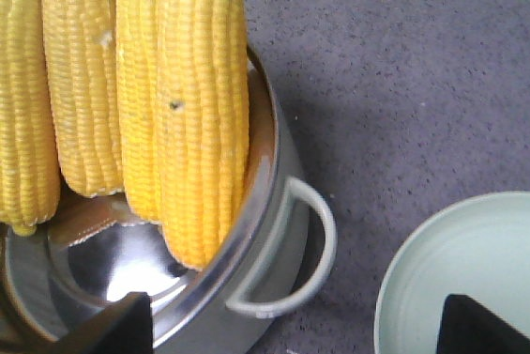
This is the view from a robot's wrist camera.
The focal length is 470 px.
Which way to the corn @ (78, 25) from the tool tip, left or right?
Going by the photo, left.
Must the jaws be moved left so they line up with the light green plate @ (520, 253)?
No.
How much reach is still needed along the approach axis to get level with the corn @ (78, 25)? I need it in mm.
Approx. 176 millimetres.
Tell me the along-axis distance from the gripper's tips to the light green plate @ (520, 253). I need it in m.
Still 0.185 metres.
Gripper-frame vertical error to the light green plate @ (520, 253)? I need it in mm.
Move 70 millimetres down.
